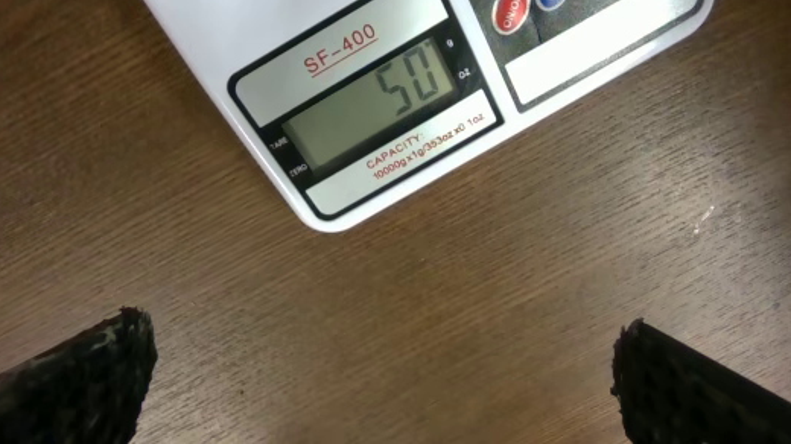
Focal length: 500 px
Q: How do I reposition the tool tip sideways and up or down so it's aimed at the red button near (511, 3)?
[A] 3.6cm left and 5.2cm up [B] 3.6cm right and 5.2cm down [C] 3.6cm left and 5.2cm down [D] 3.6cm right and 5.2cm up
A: [D]
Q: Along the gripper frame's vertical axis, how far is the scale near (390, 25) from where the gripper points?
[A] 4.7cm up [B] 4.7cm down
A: [A]
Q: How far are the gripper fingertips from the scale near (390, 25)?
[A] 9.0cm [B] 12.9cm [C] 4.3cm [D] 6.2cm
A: [A]
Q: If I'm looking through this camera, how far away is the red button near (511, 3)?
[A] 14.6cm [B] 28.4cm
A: [A]
